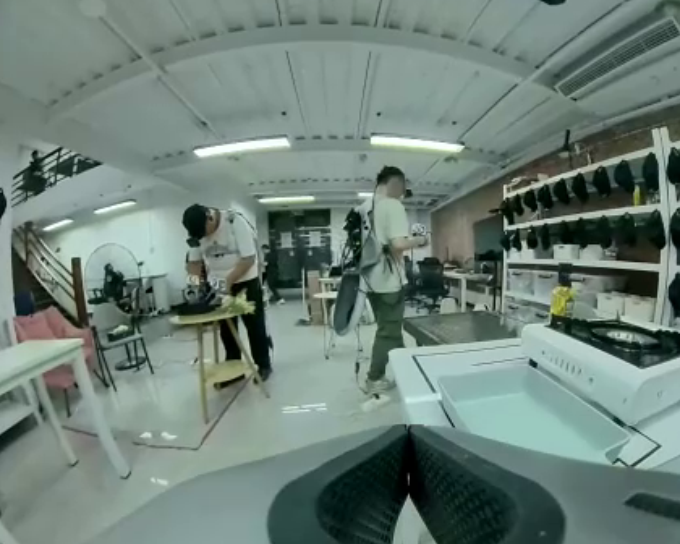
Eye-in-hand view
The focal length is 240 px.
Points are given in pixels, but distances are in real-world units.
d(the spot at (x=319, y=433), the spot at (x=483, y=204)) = 487 cm.
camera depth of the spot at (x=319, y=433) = 146 cm.
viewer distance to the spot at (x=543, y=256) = 216 cm.
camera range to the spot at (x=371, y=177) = 543 cm.
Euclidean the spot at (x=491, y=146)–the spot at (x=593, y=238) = 286 cm.
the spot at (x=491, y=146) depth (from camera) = 355 cm.
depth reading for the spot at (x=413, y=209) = 553 cm.
